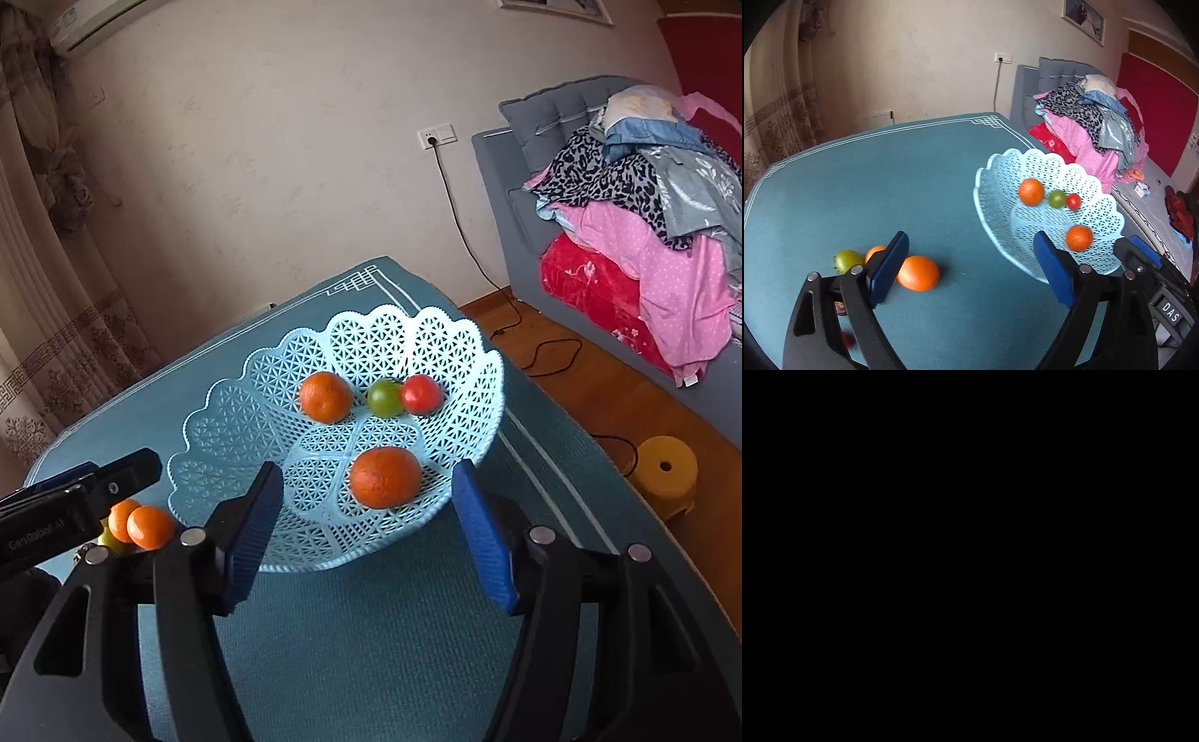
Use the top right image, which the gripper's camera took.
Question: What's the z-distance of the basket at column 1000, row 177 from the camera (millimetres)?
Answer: Around 247 millimetres.

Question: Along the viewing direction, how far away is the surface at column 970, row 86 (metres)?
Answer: 1.322 metres or so.

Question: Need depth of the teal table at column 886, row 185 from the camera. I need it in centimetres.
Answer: Around 26.5 centimetres.

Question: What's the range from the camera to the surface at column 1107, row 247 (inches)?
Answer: 6.5 inches, roughly.

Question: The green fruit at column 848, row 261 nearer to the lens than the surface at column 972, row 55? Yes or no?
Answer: Yes

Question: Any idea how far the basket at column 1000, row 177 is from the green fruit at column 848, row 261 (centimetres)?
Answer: roughly 22.4 centimetres

